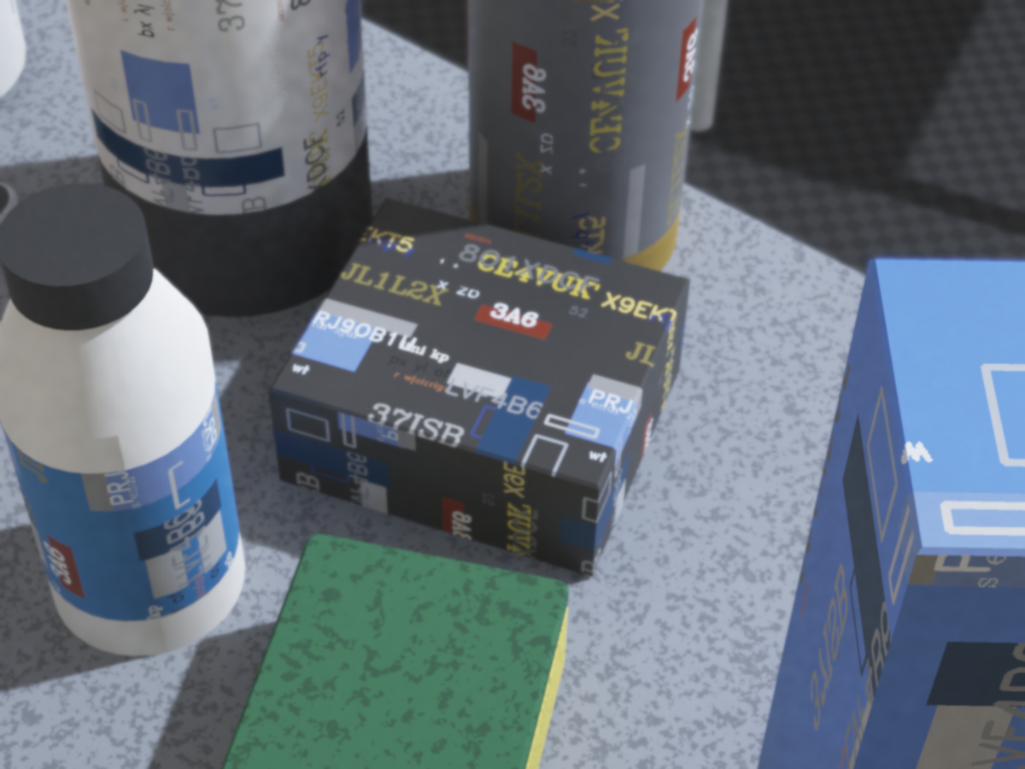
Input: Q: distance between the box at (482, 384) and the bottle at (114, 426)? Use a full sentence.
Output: The direct distance between the box at (482, 384) and the bottle at (114, 426) works out to 10.5 centimetres.
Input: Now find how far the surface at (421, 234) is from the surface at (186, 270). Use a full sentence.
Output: As the crow flies, the surface at (186, 270) to the surface at (421, 234) is 6.9 centimetres.
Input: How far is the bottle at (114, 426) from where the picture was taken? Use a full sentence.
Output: The bottle at (114, 426) sits 39.2 centimetres from the camera.
